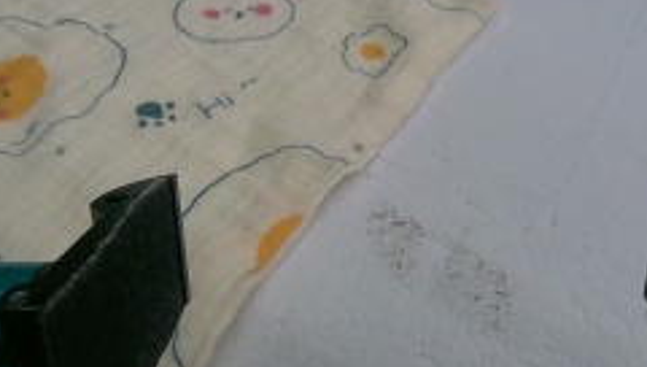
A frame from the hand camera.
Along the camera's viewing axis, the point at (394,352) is 0.15 meters out.
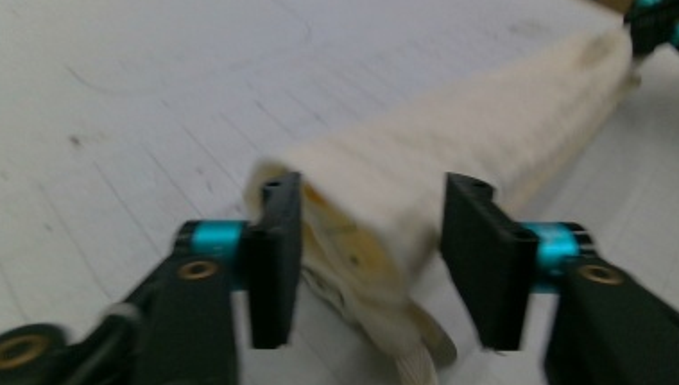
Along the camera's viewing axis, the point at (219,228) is 0.08 meters out.
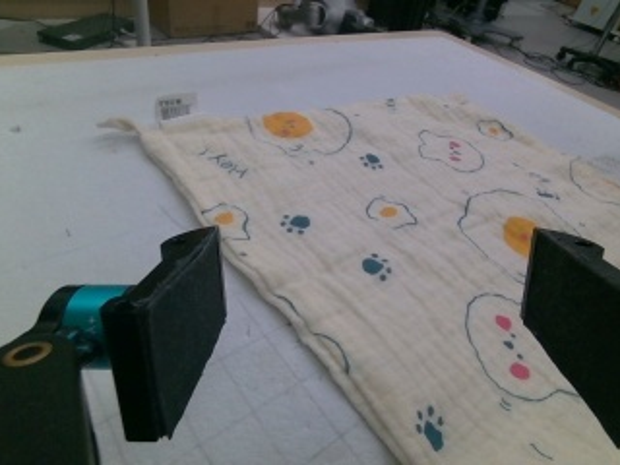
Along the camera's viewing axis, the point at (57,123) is 0.26 meters out.
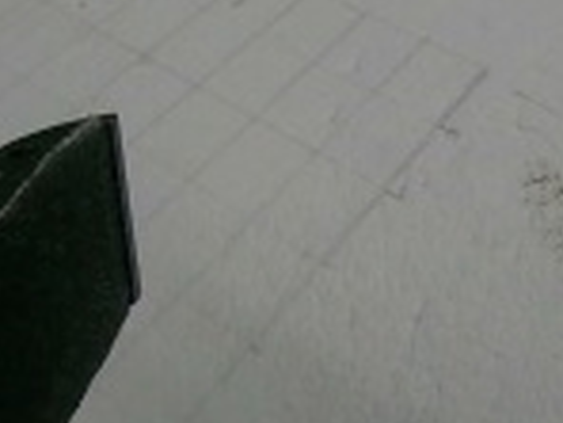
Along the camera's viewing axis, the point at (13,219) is 0.08 meters out.
